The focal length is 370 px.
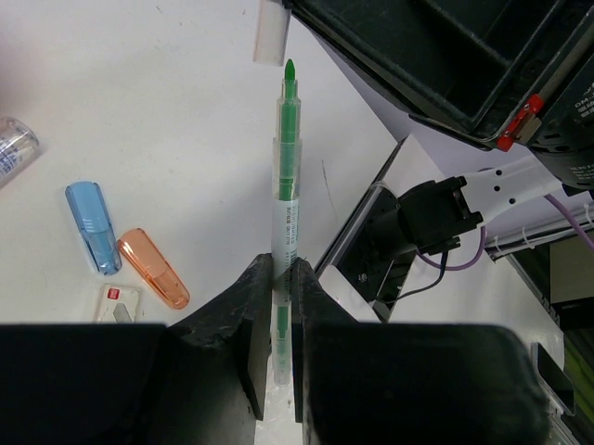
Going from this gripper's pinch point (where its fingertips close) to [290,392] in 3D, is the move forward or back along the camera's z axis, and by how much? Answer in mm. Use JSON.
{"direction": "back", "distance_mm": 94}

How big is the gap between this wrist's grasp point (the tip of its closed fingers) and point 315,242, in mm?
328

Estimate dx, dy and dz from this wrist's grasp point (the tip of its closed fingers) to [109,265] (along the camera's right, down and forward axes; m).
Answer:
(-0.153, 0.017, 0.158)

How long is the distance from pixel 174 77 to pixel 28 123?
172 mm

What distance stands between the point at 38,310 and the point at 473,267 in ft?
2.270

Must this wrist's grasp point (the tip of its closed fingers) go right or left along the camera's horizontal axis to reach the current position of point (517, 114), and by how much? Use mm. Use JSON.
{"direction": "right", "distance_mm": 80}

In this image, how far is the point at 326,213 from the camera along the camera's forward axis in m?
0.509

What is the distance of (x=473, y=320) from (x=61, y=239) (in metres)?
0.633

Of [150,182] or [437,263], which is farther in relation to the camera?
[437,263]

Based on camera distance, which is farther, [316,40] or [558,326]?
[558,326]

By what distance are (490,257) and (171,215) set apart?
66.9 centimetres

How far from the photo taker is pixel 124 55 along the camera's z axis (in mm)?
403

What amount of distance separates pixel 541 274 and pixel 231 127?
3.780m

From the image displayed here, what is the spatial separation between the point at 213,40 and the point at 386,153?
1.136 ft

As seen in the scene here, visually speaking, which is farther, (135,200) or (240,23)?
(240,23)

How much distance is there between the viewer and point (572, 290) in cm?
316.9

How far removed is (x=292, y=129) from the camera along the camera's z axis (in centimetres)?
12.4

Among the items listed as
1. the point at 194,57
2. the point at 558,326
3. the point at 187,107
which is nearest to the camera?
the point at 187,107

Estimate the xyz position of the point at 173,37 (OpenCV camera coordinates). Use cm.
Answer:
(-15.6, -23.8, 45.5)

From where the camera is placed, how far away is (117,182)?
34.8 centimetres

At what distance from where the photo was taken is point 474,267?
0.708m

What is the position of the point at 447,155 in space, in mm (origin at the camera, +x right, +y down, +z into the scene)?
(295, -139, 710)

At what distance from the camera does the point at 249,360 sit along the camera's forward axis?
70 mm

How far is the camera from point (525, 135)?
0.409ft

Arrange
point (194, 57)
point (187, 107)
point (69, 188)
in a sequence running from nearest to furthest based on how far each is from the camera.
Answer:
point (69, 188) → point (187, 107) → point (194, 57)

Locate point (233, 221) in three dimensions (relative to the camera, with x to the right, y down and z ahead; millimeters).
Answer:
(-72, -6, 411)

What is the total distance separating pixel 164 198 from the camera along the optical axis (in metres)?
0.371
